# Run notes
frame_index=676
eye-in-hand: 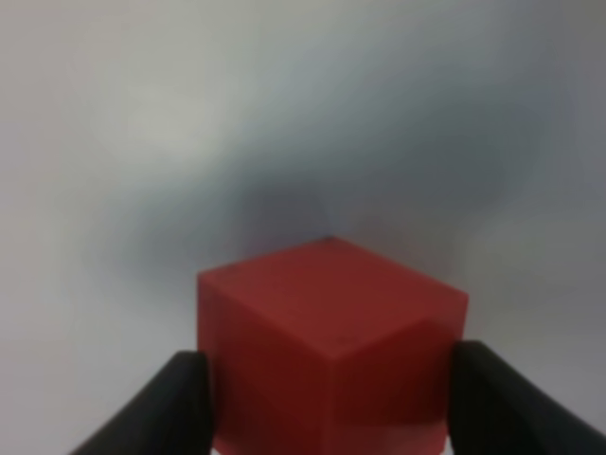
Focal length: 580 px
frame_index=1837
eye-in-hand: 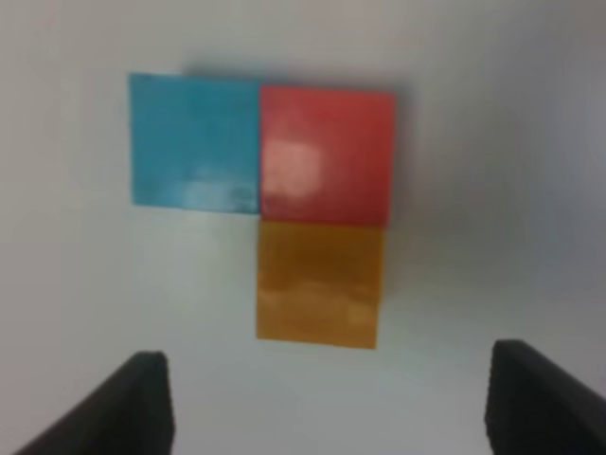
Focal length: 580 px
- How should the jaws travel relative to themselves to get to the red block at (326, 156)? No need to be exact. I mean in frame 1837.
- 1 cm to the right, 3 cm up, 7 cm forward.
